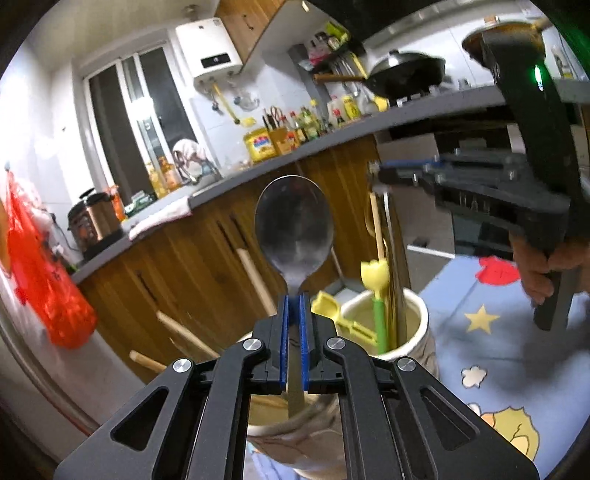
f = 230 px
Operator: Give me the range from the camera to pixel column 246, row 58. I need it in inches. Roughly is fine.
Robot: About 43 inches from the camera.
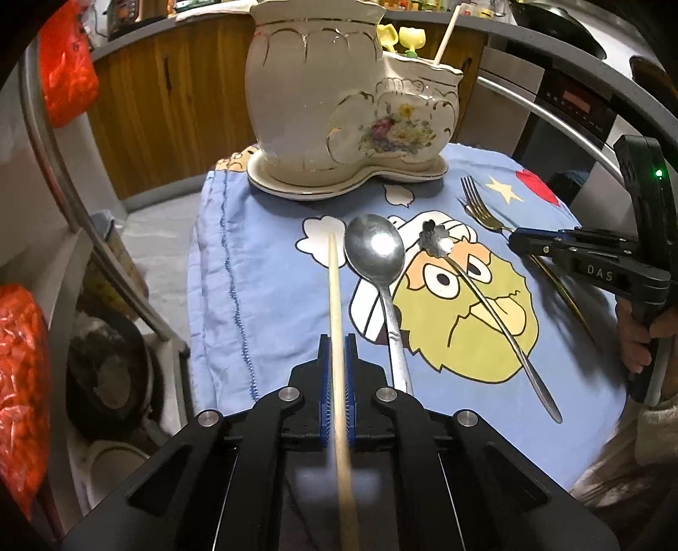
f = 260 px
Operator: Give me the range from the camera to pixel column 164, row 376. I need it in inches. Roughly is fine.
Robot: About 18 inches from the camera.
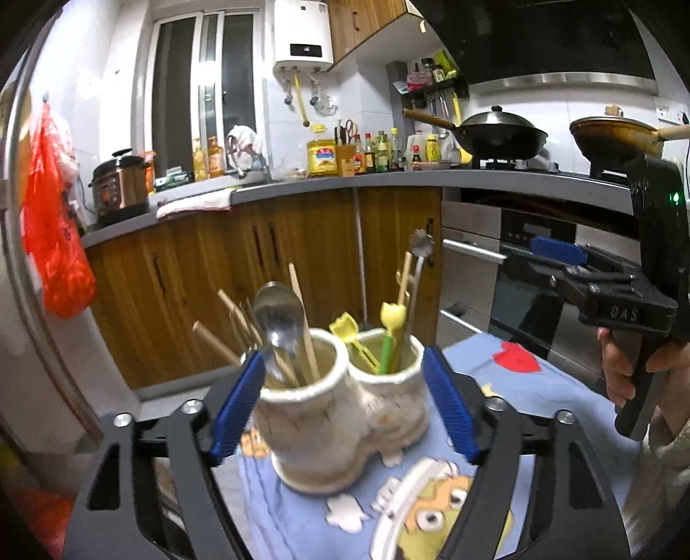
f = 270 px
Operator: Give me the range from the camera to pixel column 470, row 293. I need it in inches. Roughly is fine.
Robot: About 26 inches from the camera.
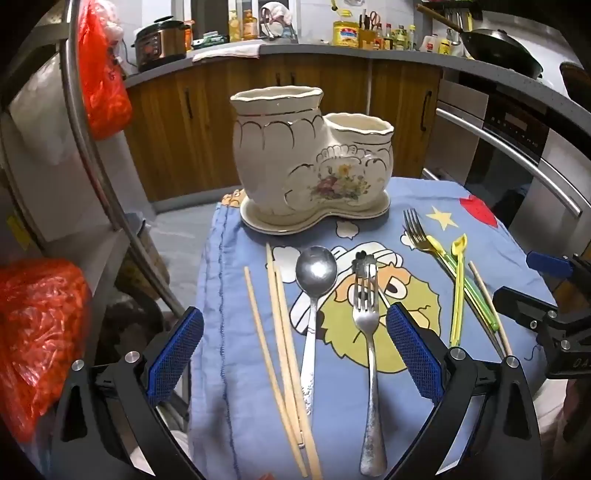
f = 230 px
Operator: Give me the range from the camera to pixel column 186, row 263. I need it in inches. Roughly is fine.
Robot: About 35 inches from the camera.
